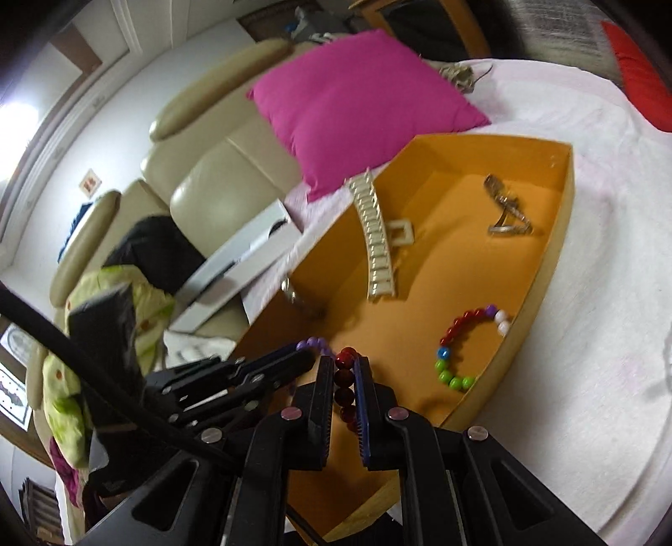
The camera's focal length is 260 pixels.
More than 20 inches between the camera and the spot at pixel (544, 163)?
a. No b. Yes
a. No
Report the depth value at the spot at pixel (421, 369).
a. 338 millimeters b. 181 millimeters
b. 181 millimeters
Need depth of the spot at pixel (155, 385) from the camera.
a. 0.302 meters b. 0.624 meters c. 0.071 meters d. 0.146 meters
d. 0.146 meters
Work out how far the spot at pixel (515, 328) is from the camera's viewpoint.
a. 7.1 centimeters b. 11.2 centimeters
b. 11.2 centimeters
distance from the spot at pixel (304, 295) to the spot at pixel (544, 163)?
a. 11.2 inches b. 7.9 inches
a. 11.2 inches
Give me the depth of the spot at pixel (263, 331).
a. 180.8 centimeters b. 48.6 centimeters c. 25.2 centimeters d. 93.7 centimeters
c. 25.2 centimeters
